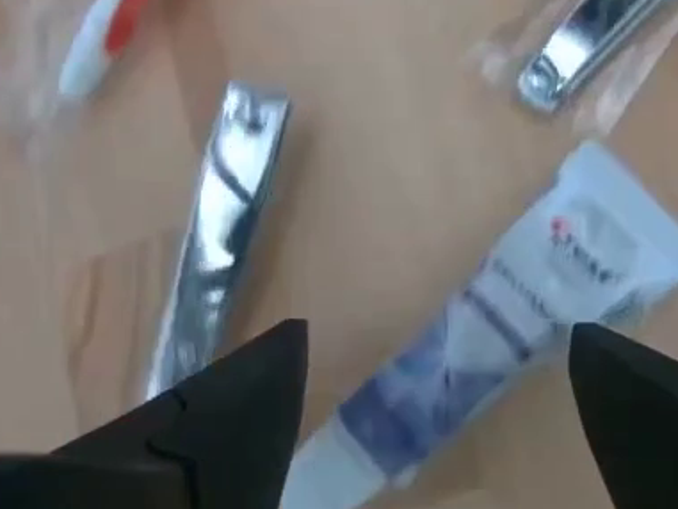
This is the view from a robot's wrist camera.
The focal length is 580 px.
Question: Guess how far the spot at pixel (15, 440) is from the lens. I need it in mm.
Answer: about 152 mm

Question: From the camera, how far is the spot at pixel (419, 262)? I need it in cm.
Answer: about 13.3 cm

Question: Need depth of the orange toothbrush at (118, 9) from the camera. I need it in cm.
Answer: about 15.4 cm

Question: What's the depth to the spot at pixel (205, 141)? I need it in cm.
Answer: about 15.1 cm

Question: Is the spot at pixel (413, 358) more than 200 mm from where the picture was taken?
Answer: no

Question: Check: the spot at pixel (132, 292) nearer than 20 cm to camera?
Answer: yes

